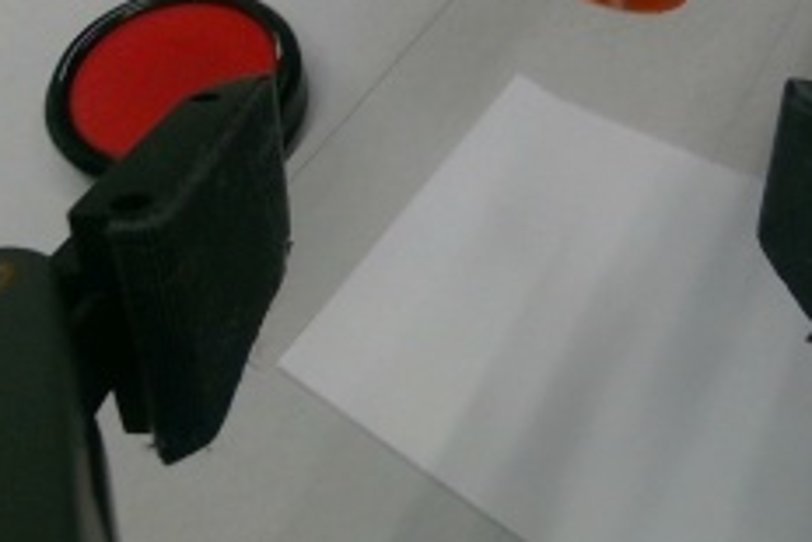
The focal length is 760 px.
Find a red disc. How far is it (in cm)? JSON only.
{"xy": [190, 47], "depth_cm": 21.2}
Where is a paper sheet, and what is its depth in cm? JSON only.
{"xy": [554, 340], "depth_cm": 17.7}
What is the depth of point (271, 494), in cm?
16.0
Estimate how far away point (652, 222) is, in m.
0.193
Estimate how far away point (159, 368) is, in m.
0.075
